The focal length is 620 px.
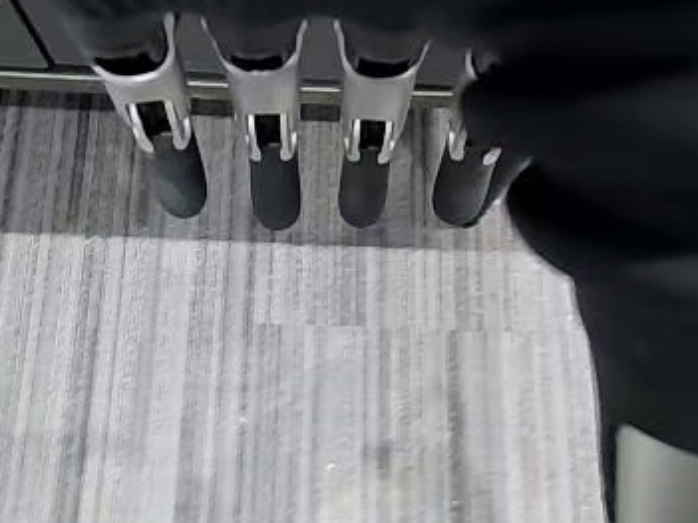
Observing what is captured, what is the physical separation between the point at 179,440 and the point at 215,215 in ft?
0.785

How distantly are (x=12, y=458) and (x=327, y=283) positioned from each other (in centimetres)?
34.7

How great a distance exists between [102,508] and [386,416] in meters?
0.283

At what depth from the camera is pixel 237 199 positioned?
684mm

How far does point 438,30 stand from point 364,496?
564 mm

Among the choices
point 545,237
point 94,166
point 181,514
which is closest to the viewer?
point 545,237

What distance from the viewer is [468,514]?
0.573 metres

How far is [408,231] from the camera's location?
26.85 inches

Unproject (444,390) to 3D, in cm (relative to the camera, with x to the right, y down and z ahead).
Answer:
(9.7, 13.2, 61.8)

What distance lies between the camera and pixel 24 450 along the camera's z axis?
0.577 meters

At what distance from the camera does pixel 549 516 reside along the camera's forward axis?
576 mm

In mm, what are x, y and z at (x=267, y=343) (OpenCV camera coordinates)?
(-83, 83, 628)

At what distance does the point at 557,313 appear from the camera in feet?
2.149

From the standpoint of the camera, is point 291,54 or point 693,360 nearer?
point 693,360

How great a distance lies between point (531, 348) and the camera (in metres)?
0.639

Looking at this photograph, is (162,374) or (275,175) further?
(162,374)

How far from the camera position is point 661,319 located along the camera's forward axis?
67mm

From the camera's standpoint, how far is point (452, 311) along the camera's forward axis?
650 mm

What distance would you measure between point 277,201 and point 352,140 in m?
0.034

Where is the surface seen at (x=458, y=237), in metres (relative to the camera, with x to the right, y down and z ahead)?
(0.119, -0.025, 0.683)

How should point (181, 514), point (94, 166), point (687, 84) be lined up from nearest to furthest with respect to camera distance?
point (687, 84) → point (181, 514) → point (94, 166)

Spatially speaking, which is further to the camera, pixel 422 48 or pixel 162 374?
pixel 162 374

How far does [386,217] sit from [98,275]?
0.307 m
